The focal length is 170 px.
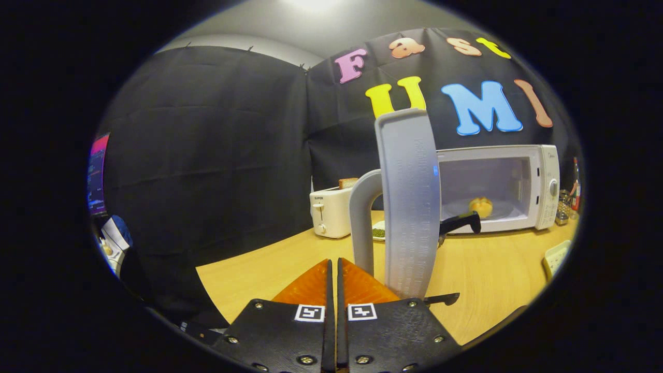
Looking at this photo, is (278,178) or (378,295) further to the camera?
(278,178)

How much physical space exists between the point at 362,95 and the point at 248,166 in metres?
0.747

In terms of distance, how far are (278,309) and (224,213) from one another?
796 millimetres

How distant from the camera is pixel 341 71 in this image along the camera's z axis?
0.850 metres

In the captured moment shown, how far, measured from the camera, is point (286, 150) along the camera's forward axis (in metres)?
0.908

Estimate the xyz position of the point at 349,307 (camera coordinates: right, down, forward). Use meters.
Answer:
(0.007, 0.065, 0.065)

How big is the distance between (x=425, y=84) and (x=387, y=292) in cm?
91.9

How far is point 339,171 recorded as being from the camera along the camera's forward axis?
0.927 metres

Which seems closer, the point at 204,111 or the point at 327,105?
the point at 204,111

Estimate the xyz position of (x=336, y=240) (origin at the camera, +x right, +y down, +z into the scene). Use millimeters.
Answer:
(1, 166, 501)

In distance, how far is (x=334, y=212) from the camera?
487 millimetres

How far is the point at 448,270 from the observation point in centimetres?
23.0

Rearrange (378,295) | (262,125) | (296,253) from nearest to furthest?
(378,295)
(296,253)
(262,125)

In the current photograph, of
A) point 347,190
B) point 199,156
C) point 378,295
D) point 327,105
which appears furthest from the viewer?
point 327,105

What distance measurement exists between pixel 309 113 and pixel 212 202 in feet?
2.804

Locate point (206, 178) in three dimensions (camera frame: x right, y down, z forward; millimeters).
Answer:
(-598, -76, 619)

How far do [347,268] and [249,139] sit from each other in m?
0.882

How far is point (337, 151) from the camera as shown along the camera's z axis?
0.916m

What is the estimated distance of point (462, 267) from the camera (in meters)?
0.224

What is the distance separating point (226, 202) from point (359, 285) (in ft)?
2.613

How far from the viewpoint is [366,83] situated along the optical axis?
2.497ft

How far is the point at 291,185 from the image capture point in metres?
0.923

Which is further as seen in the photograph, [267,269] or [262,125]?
[262,125]
